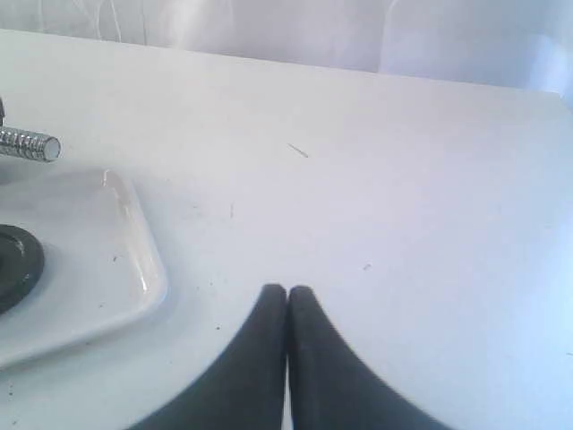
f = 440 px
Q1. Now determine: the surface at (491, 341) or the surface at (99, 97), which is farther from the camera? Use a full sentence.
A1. Of the two, the surface at (491, 341) and the surface at (99, 97), the farther is the surface at (99, 97).

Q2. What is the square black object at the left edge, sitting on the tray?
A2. The black object at the left edge isn't square; it has a rounded edge.

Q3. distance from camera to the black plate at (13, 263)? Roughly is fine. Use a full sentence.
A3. Judging by eye, the black plate at (13, 263) is 0.31 m from the camera.

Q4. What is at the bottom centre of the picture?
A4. It is the dark, pointed pair of fingers of the gripper.

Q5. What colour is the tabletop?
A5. White

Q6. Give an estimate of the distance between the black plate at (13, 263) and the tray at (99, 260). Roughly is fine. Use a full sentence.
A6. The direct distance between the black plate at (13, 263) and the tray at (99, 260) works out to 0.06 m.

